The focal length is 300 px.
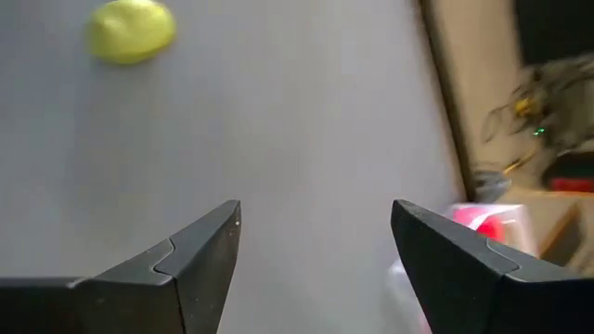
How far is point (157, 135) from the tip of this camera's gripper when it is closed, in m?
0.204

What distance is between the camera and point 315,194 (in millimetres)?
344

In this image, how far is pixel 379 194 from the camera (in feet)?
1.295

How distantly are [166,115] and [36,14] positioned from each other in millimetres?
109

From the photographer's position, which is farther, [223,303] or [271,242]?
[271,242]

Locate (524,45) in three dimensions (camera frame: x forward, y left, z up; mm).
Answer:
(2251, -1725, 920)

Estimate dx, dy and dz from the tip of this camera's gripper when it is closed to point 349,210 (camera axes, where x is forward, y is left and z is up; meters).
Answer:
(0.261, -0.055, -0.033)

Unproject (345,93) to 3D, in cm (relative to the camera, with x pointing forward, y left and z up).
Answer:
(36.1, -5.9, 8.9)

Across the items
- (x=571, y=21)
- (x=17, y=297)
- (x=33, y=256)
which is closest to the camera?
(x=17, y=297)

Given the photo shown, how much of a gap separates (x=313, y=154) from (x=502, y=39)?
2.517 metres

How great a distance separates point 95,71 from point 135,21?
58mm

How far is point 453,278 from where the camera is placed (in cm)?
7.3

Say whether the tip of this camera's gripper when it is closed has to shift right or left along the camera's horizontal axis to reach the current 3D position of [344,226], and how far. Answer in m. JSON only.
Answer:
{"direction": "right", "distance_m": 0.049}

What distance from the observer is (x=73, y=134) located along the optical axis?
0.230m

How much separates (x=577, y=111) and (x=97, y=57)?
3.715 metres

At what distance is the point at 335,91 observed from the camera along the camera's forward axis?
353 millimetres

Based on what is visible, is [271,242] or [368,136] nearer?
[271,242]

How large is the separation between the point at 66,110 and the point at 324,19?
10.53 inches

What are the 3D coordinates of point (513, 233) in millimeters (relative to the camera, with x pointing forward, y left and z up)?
(425, -309, -93)

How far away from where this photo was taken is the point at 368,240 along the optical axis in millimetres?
387

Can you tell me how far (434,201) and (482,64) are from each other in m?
2.061

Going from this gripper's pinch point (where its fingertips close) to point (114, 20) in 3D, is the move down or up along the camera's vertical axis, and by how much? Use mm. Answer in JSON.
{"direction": "up", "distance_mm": 120}

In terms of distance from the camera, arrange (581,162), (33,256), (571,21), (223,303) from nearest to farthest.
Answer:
(223,303), (33,256), (571,21), (581,162)

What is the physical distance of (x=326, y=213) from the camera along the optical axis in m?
0.354

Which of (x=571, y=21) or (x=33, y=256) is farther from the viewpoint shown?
(x=571, y=21)

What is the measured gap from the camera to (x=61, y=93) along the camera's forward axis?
0.225 meters

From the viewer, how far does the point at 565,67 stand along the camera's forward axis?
260.9 centimetres
